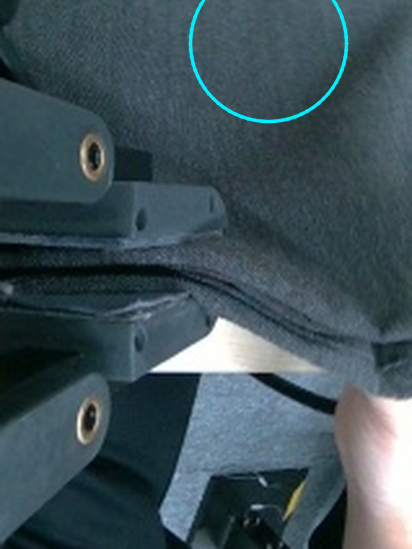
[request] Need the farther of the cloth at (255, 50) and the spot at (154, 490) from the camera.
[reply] the spot at (154, 490)
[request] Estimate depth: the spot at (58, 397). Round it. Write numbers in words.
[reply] three inches
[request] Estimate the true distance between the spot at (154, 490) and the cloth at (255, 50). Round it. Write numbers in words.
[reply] twelve inches
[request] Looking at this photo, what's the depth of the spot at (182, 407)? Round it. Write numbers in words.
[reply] sixteen inches
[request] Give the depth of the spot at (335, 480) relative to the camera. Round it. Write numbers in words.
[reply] sixty-four inches
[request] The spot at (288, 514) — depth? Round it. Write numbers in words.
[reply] sixty-one inches
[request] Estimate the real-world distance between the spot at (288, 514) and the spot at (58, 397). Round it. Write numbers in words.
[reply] sixty-four inches
